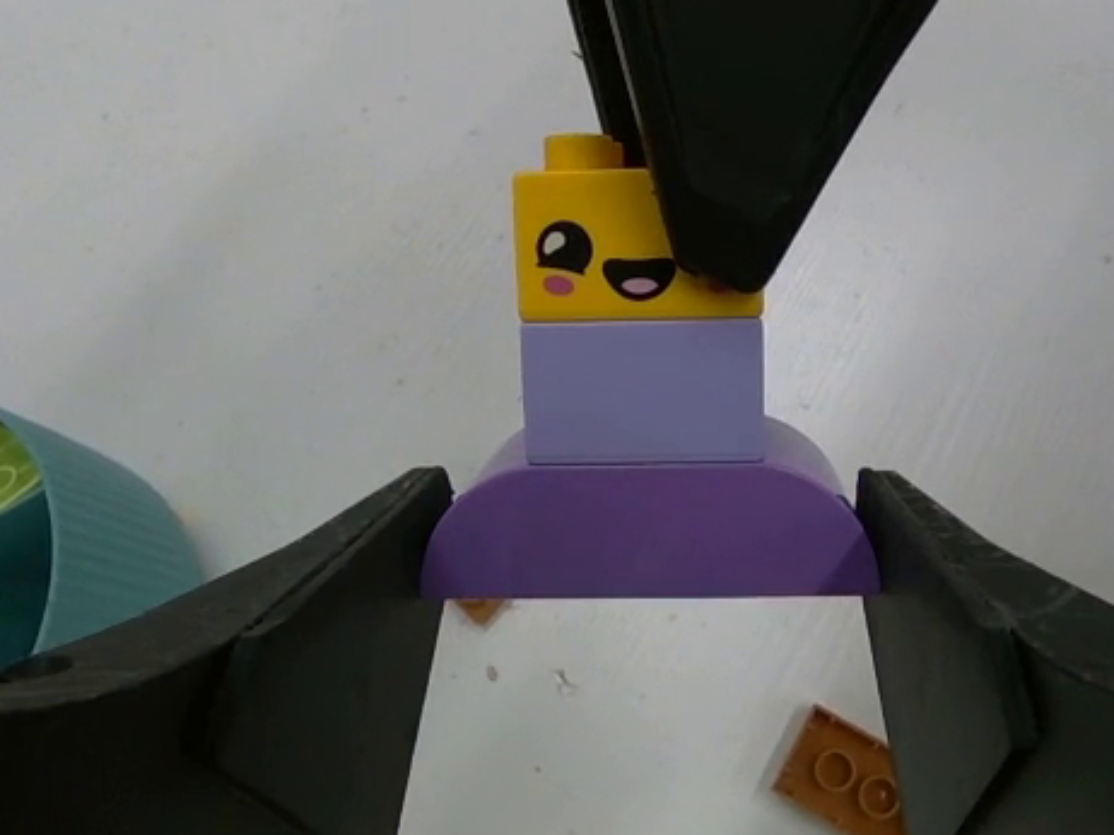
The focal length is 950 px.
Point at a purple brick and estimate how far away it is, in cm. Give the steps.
Position in the image: (618, 392)
Edges: (524, 390), (763, 390)
Apparent size = 763 - 524 = 239 px
True size: about 3.1 cm
Distance = focal length * true size / apparent size = 950 * 3.1 / 239 = 12.3 cm
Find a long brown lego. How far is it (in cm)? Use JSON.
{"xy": [837, 773], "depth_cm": 31.2}
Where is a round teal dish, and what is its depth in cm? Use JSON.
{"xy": [92, 549], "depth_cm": 29.8}
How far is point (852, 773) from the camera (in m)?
0.309
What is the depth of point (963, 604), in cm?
9.2
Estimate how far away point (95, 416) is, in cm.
40.6
